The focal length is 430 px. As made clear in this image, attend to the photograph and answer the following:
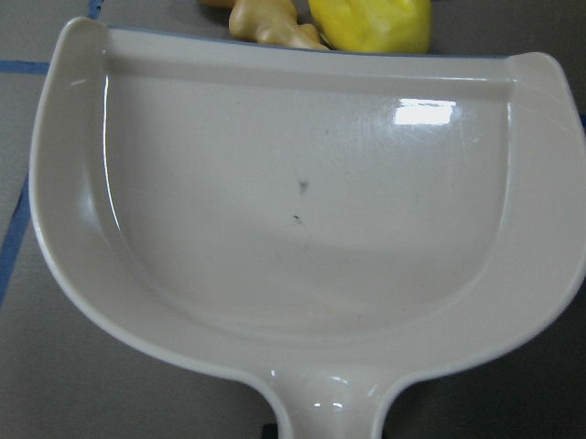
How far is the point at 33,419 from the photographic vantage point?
0.20 m

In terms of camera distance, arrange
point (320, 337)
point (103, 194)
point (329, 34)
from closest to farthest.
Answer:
1. point (320, 337)
2. point (103, 194)
3. point (329, 34)

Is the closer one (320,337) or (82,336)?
(320,337)

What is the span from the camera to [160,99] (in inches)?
8.71

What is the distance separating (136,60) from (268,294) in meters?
0.14

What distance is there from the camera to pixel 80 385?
0.658 ft

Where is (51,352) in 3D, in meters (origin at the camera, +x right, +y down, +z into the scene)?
(-0.117, 0.063, 0.206)

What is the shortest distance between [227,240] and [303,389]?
8.4cm

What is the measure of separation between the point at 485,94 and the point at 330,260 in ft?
0.40

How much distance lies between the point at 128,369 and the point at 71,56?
0.509 ft

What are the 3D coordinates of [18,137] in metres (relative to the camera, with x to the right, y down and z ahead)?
(-0.159, -0.049, 0.246)

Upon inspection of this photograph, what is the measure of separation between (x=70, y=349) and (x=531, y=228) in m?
0.23

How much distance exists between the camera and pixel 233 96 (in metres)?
0.22

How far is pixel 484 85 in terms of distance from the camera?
0.23 meters

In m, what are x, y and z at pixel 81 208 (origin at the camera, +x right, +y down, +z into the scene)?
(-0.097, -0.006, 0.195)

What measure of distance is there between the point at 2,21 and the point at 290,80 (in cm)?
21.2

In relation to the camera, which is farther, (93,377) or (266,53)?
(266,53)

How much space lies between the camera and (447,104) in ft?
0.74

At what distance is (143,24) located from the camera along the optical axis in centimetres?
28.8

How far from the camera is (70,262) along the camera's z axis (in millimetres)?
168

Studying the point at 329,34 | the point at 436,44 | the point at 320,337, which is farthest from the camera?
the point at 436,44

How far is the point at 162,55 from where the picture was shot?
0.22m

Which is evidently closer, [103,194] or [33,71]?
[103,194]
